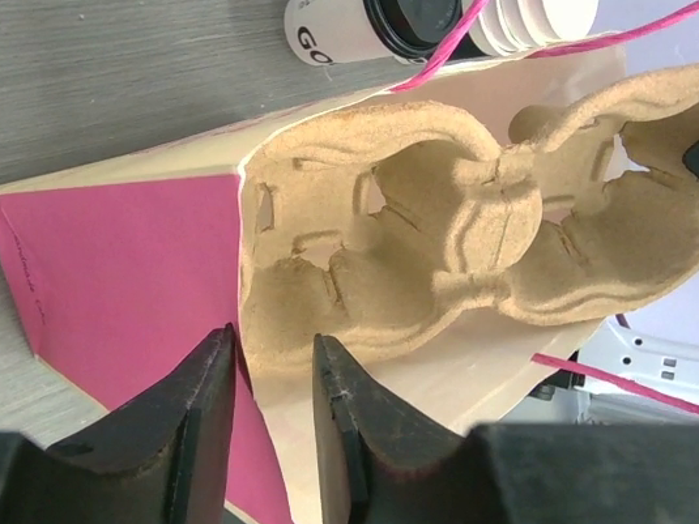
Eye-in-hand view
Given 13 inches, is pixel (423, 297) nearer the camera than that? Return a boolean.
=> True
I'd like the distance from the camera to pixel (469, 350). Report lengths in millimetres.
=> 254 millimetres
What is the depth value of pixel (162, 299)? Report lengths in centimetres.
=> 17 centimetres
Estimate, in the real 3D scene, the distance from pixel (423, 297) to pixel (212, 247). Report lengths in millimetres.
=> 111 millimetres
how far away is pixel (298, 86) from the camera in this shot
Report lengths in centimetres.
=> 47 centimetres
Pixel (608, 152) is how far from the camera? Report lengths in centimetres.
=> 25 centimetres
